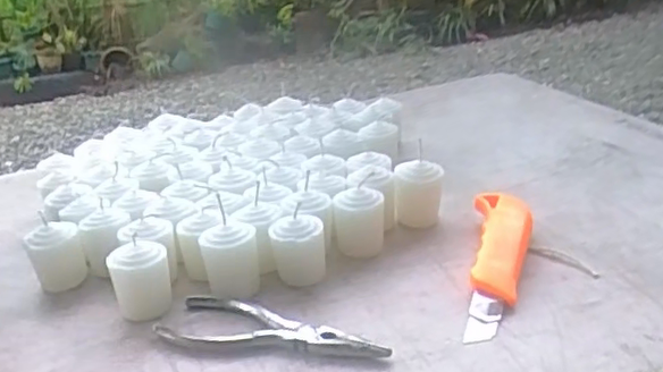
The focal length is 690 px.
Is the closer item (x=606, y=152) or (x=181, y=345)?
(x=181, y=345)

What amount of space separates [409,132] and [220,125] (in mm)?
204

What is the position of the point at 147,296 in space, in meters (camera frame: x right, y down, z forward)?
(-0.124, 0.074, 0.460)

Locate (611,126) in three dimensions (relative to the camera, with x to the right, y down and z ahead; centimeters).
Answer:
(29.3, -6.2, 71.8)

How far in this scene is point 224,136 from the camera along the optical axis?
2.181 ft

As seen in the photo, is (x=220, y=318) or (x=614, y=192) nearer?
(x=220, y=318)

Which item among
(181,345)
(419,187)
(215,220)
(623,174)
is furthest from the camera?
(623,174)

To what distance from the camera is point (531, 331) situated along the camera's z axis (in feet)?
1.346

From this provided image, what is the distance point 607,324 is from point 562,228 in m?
0.128

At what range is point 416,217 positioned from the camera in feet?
1.806

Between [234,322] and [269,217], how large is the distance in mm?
86

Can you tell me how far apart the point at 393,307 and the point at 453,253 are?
0.082 metres

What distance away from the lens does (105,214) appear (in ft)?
1.709

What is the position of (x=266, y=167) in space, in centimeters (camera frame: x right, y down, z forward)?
(-5.5, -1.6, 57.9)

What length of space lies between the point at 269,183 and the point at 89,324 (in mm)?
173

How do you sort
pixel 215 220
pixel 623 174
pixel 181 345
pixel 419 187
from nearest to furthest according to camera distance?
pixel 181 345
pixel 215 220
pixel 419 187
pixel 623 174

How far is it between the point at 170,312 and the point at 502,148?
0.398 m

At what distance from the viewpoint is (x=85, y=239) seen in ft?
1.611

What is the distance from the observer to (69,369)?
411 mm

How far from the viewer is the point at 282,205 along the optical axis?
50.6cm

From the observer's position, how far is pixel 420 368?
0.389 m

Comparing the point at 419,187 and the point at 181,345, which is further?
the point at 419,187

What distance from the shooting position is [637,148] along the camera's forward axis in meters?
0.662
